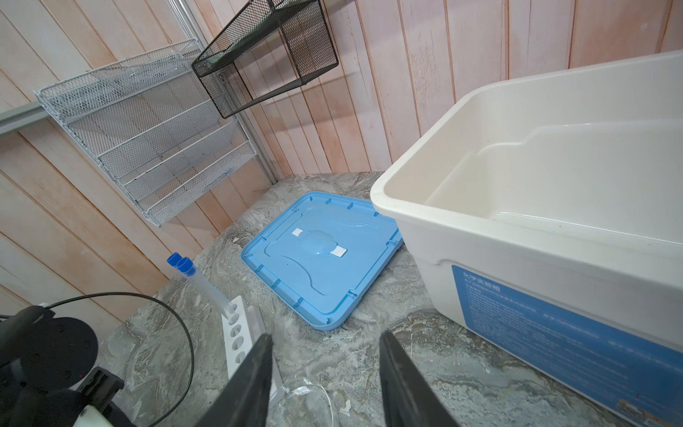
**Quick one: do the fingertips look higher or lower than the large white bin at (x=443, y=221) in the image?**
lower

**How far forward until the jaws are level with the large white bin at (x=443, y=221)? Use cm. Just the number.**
7.4

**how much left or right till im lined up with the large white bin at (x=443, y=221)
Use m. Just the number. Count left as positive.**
-0.080

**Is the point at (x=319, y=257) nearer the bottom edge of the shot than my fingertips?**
no

